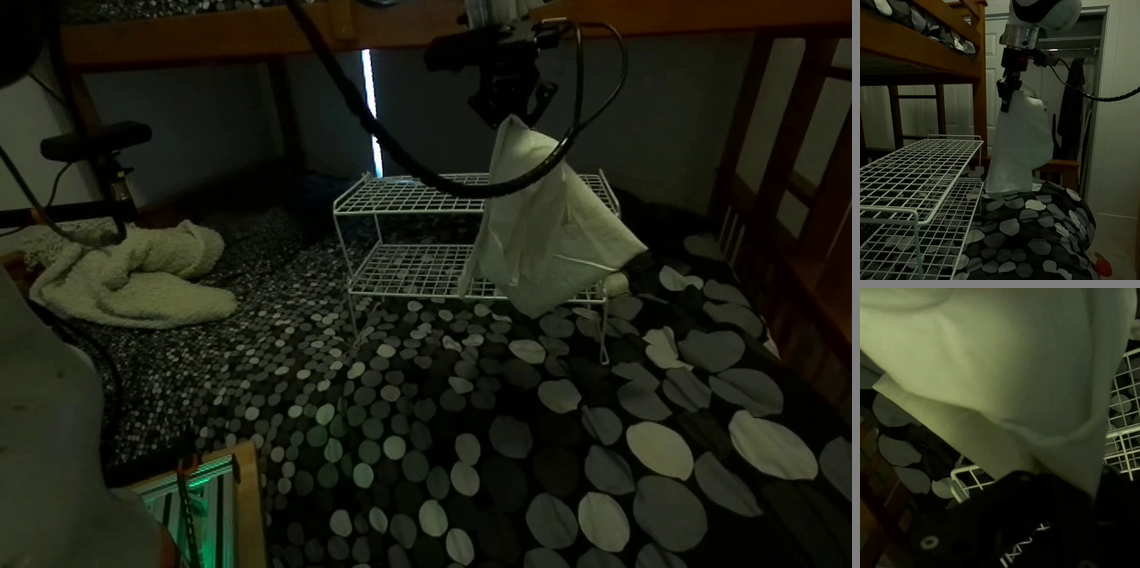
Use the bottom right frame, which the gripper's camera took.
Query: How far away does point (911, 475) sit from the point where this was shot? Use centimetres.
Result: 77.8 centimetres
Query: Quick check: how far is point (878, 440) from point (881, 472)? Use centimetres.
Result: 24.6 centimetres
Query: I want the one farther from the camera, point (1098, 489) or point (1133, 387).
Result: point (1133, 387)
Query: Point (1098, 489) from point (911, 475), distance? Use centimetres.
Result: 72.8 centimetres
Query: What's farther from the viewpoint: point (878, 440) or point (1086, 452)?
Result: point (878, 440)
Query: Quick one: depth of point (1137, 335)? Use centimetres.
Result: 56.7 centimetres
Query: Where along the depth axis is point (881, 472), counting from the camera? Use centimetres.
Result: 92.7 centimetres
